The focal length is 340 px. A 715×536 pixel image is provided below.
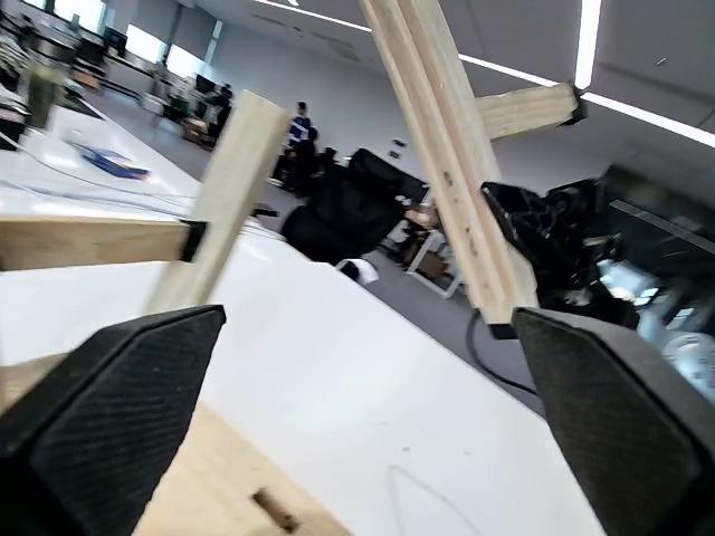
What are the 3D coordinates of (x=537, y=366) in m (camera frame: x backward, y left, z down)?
(-0.086, -0.044, 0.019)

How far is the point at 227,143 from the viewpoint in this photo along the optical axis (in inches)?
8.95

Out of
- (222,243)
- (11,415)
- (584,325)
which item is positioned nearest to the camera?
(11,415)

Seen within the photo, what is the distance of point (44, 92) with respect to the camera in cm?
66.9

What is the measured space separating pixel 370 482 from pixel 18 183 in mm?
618

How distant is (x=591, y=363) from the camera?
0.211 ft

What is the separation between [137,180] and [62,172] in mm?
148

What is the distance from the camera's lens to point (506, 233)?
0.231 m

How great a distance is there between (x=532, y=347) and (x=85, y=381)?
94 mm

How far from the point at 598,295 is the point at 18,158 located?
0.823m

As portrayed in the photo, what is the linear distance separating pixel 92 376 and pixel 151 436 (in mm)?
20

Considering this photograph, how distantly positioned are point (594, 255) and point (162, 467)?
0.273 m

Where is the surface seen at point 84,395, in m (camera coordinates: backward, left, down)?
(-0.050, 0.042, 0.016)

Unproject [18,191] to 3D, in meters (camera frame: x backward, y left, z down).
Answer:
(-0.455, 0.472, -0.137)

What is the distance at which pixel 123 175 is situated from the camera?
0.679 metres

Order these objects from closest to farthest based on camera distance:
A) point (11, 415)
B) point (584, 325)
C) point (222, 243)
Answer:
point (11, 415) < point (584, 325) < point (222, 243)

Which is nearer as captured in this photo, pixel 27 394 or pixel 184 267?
pixel 27 394

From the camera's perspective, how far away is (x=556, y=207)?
240mm

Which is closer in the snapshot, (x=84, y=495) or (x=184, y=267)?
(x=84, y=495)

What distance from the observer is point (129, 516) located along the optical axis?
60 millimetres

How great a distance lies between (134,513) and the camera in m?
0.062

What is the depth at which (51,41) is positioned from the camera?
64.0 centimetres
